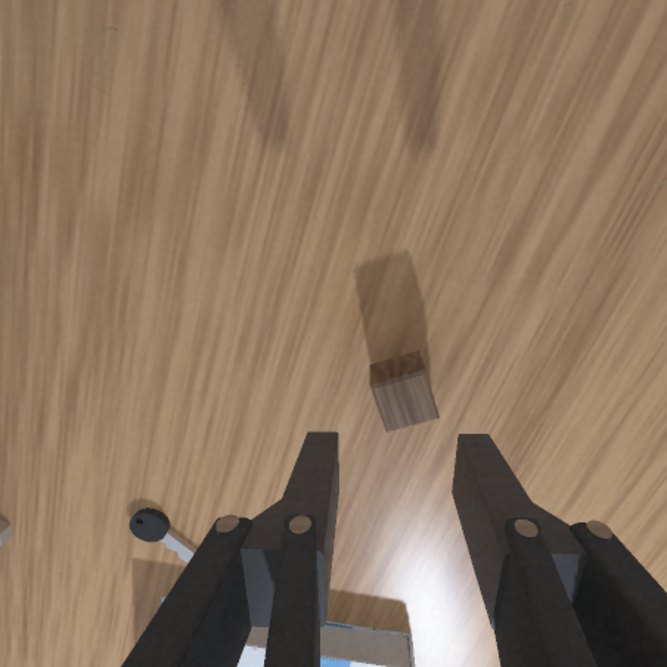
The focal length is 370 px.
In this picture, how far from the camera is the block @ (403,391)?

Roughly 14.1 cm from the viewpoint.

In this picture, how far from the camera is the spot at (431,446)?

Roughly 17.3 cm from the viewpoint.

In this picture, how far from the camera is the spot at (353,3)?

Roughly 12.2 cm from the viewpoint.

